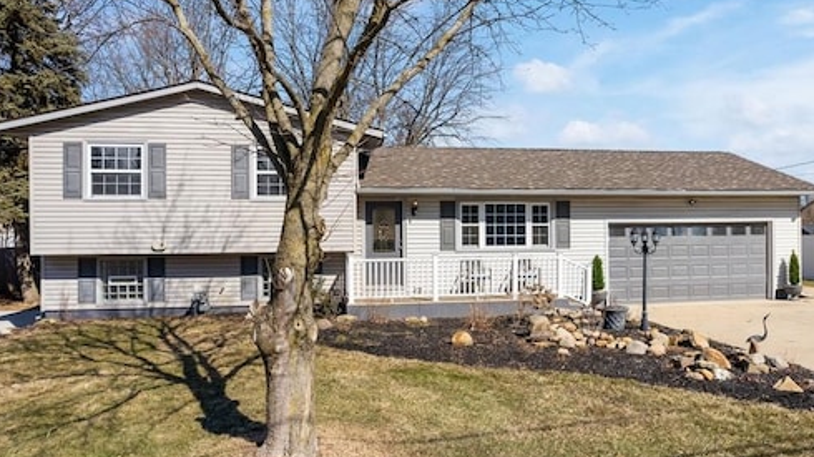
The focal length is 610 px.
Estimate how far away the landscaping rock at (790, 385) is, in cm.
686.3
